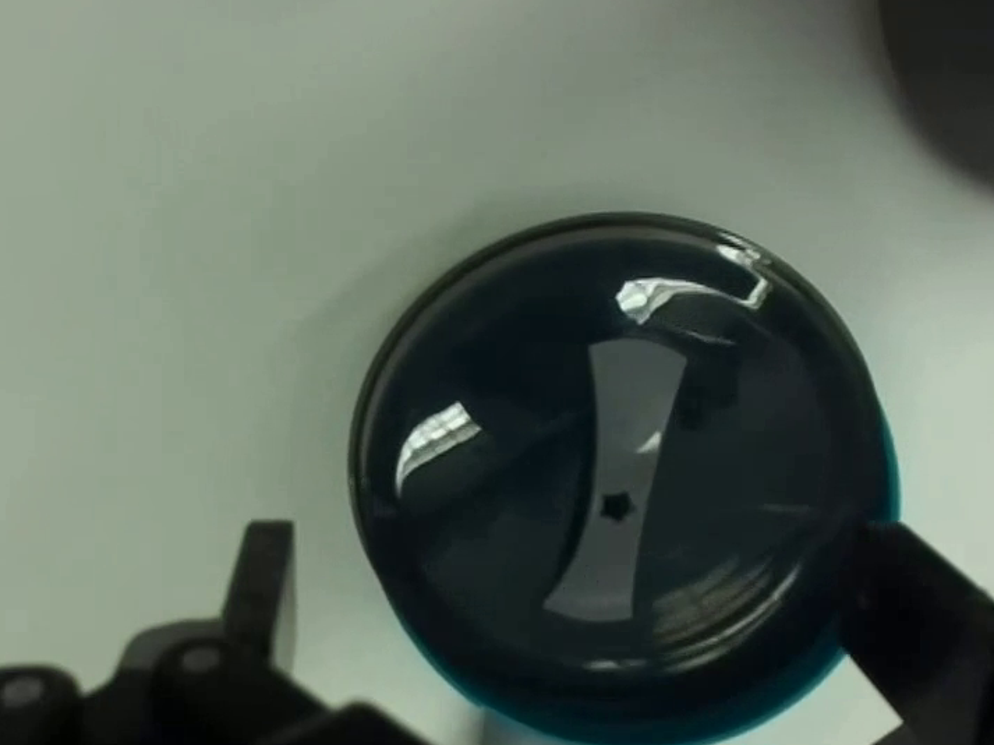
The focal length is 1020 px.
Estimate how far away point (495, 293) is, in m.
0.223
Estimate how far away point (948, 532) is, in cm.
23.6
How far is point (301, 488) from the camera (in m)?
0.263
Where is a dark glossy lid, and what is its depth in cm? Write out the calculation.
Position in the image: (619, 438)
Edge pixels: (524, 720), (713, 229)
Size in pixels = sqrt((713 - 524)^2 + (720 - 229)^2) = 526 px
Physical size: about 11.5 cm
Depth = focal length * physical size / size in pixels = 1020 * 11.5 / 526 = 22.3 cm
